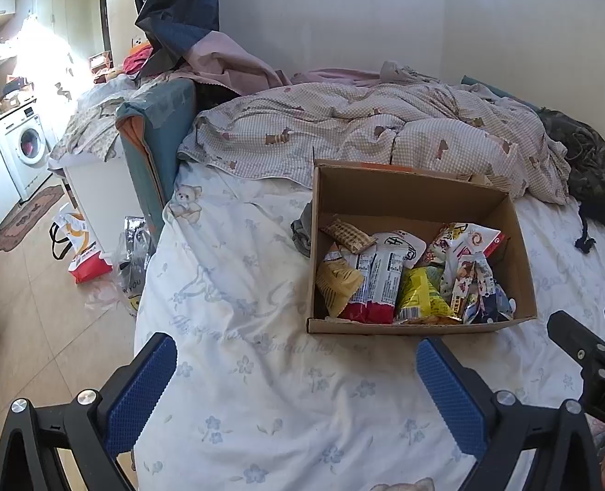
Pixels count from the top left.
Prompt: Which of the spot at pixel column 229, row 84 and the bed at column 248, row 398 is the camera farther from? Use a full sentence.
Response: In terms of distance to the camera, between the spot at pixel column 229, row 84 and the bed at column 248, row 398 the larger belongs to the spot at pixel column 229, row 84.

Prompt: Which of the spot at pixel column 217, row 306 and the spot at pixel column 453, row 151 is the camera farther from? Use a full sentence.
Response: In terms of distance to the camera, between the spot at pixel column 217, row 306 and the spot at pixel column 453, row 151 the larger belongs to the spot at pixel column 453, row 151.

Prompt: Which of the spot at pixel column 352, row 128 and the spot at pixel column 502, row 194 is the camera farther from? Use a full sentence.
Response: In terms of distance to the camera, between the spot at pixel column 352, row 128 and the spot at pixel column 502, row 194 the larger belongs to the spot at pixel column 352, row 128.

Prompt: Which of the spot at pixel column 241, row 176 and the spot at pixel column 93, row 77 is the camera farther from? Use a full sentence.
Response: In terms of distance to the camera, between the spot at pixel column 241, row 176 and the spot at pixel column 93, row 77 the larger belongs to the spot at pixel column 93, row 77.

Prompt: distance from the bed at column 248, row 398 to the spot at pixel column 217, row 306? Use a full sentence.
Response: The distance from the bed at column 248, row 398 to the spot at pixel column 217, row 306 is 133 millimetres.

Prompt: Quick check: how far is the spot at pixel column 352, row 128 from the spot at pixel column 453, row 151? Use a full sentence.
Response: The straight-line distance between the spot at pixel column 352, row 128 and the spot at pixel column 453, row 151 is 266 millimetres.

